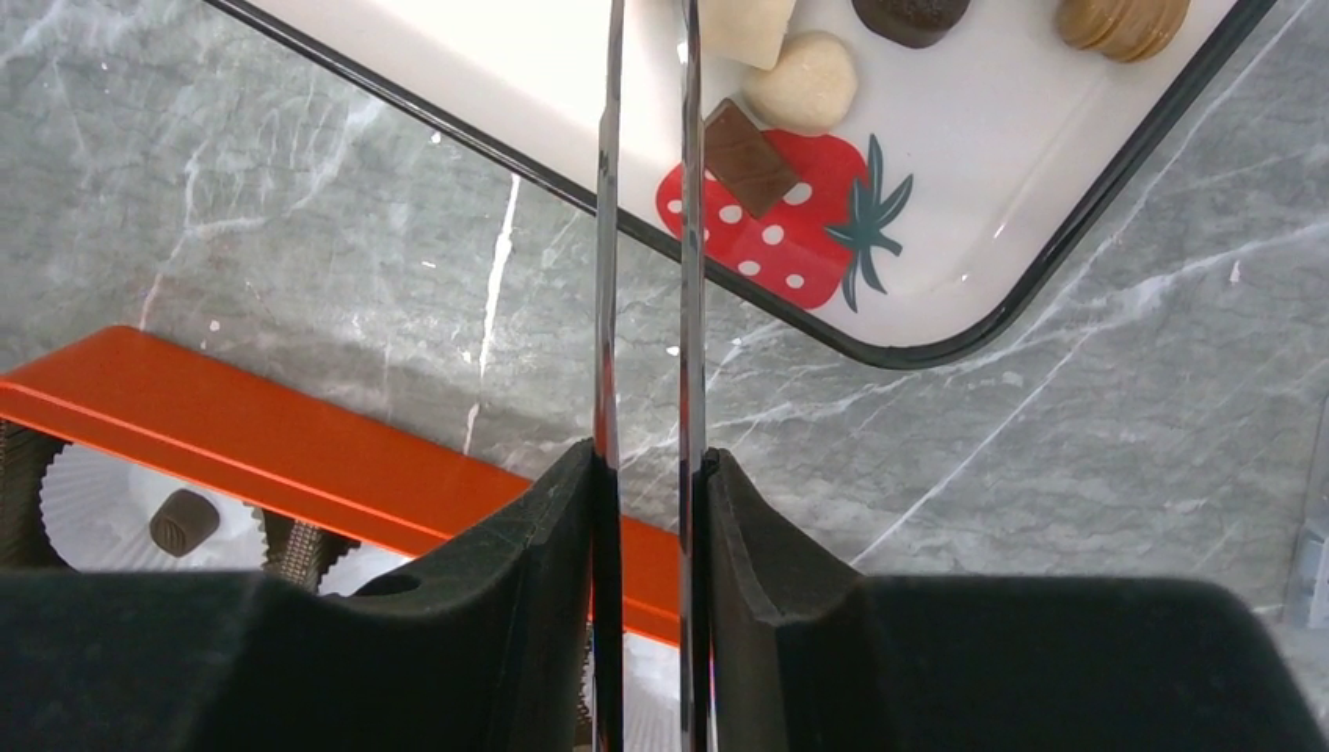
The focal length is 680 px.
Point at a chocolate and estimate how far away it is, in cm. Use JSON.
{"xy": [749, 168], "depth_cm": 22.5}
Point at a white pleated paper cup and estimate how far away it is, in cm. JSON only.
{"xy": [104, 494], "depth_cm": 26.6}
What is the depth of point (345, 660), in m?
0.042
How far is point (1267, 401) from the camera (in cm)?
26.8
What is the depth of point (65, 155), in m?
0.230
